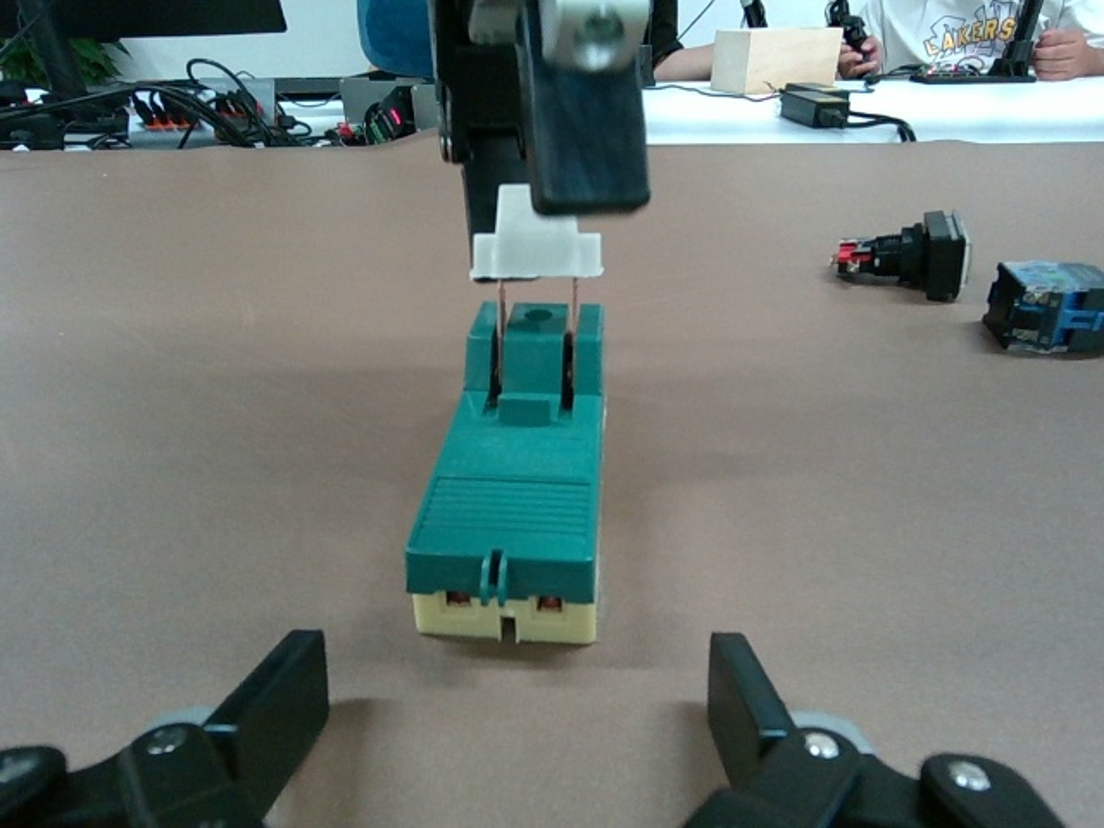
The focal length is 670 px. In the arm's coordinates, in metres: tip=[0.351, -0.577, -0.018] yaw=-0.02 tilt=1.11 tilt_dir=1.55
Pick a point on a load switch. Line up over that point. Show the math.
Load switch: at (508, 502)
Where the gripper would land: (515, 674)
Gap right in the picture ≈ -0.001 m
Gap up in the picture ≈ 0.022 m
Picture right, in the arm's axes = (cos(yaw), sin(yaw)) = (cos(-0.02), sin(-0.02)) = (1.000, -0.020)
Picture up, in the arm's axes = (-sin(yaw), cos(yaw)) = (0.020, 1.000)
Move = gap right * picture right + gap up * picture up = -0.001 * (1.000, -0.020) + 0.022 * (0.020, 1.000) = (-0.001, 0.022) m
Target = tip + move = (0.351, -0.577) + (-0.001, 0.022) = (0.350, -0.555) m
Distance to move = sqrt((-0.001)^2 + 0.022^2) = 0.022 m
Lined up to begin with (within 0.02 m)? 0.022 >= 0.02, so no
